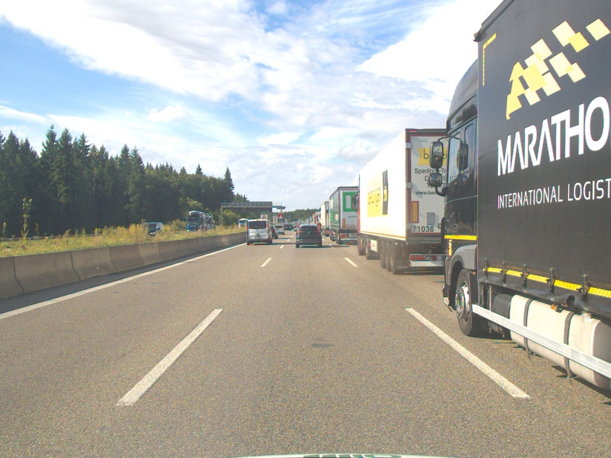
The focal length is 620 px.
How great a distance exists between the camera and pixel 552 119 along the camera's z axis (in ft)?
18.6

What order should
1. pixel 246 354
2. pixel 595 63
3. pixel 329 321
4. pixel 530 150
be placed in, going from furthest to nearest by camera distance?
pixel 329 321
pixel 246 354
pixel 530 150
pixel 595 63

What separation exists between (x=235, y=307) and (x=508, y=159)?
255 inches

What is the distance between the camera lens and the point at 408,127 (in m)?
16.3

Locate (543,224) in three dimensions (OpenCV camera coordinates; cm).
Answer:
(228, -4, 587)

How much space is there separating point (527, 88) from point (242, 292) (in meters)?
9.07

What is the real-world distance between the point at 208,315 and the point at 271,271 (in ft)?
32.3

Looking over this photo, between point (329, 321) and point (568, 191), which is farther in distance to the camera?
point (329, 321)

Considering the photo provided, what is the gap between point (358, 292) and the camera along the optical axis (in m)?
14.1

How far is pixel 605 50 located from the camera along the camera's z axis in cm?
466

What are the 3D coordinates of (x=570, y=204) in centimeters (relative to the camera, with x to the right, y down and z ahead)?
(227, -20, 522)

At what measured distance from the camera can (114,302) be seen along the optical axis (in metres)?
12.3

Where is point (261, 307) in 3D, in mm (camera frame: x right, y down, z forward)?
(-830, 1402, 11513)

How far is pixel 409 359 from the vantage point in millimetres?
7164

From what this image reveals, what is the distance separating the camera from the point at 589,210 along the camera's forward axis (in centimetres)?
486

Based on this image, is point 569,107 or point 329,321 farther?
point 329,321

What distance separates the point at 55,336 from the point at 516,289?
6.02 meters

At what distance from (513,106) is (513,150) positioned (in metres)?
0.45

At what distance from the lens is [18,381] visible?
6.18 m

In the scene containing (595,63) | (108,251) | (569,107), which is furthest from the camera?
(108,251)

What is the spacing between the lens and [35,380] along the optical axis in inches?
243

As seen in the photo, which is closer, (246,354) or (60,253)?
(246,354)

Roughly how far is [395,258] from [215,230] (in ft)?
100
